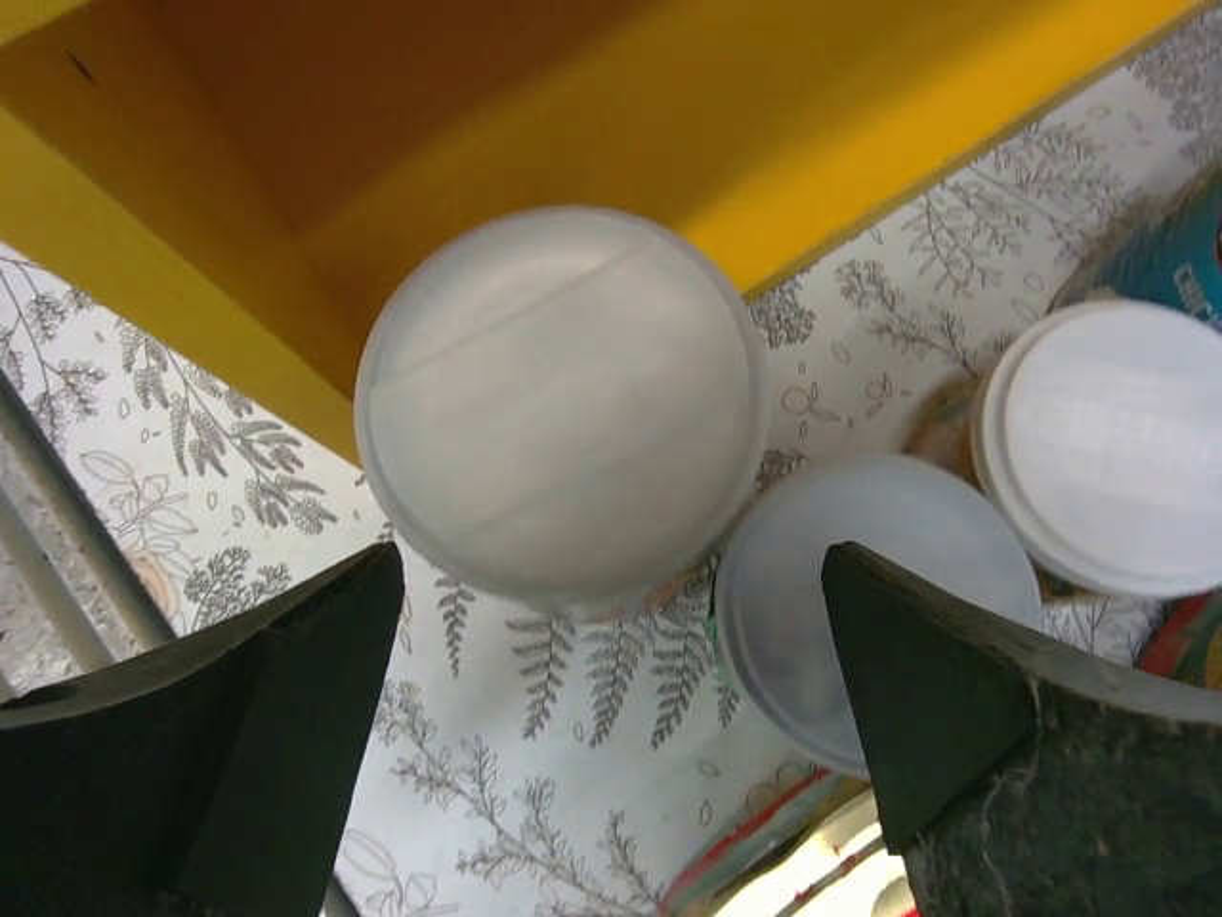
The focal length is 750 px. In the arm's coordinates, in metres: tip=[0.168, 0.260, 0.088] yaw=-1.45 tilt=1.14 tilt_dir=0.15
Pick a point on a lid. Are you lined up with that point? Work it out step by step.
Lid: at (562, 419)
Going straight down, the gripper lands at: (614, 560)
Offset right in the picture ≈ -0.004 m
Offset up in the picture ≈ 0.016 m
Picture right, in the arm's axes = (cos(yaw), sin(yaw)) = (cos(-1.45), sin(-1.45)) = (0.121, -0.993)
Picture up, in the arm's axes = (-sin(yaw), cos(yaw)) = (0.993, 0.121)
Move = offset right × picture right + offset up × picture up = -0.004 × (0.121, -0.993) + 0.016 × (0.993, 0.121) = (0.015, 0.006) m
Goal = tip + move = (0.168, 0.260) + (0.015, 0.006) = (0.183, 0.266) m
Length of the move = √(0.015² + 0.006²) = 0.016 m
Lined up (within 0.02 m)? 0.016 < 0.02, so yes
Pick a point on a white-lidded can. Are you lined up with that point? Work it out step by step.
White-lidded can: at (1096, 415)
Going straight down, the gripper lands at: (614, 560)
Offset right in the picture ≈ 0.105 m
Offset up in the picture ≈ 0.032 m
Picture right, in the arm's axes = (cos(yaw), sin(yaw)) = (cos(-1.45), sin(-1.45)) = (0.121, -0.993)
Picture up, in the arm's axes = (-sin(yaw), cos(yaw)) = (0.993, 0.121)
Move = offset right × picture right + offset up × picture up = 0.105 × (0.121, -0.993) + 0.032 × (0.993, 0.121) = (0.044, -0.100) m
Goal = tip + move = (0.168, 0.260) + (0.044, -0.100) = (0.212, 0.160) m
Length of the move = √(0.044² + (-0.100)²) = 0.109 m
Lined up (within 0.02 m)? 0.109 ≥ 0.02, so no
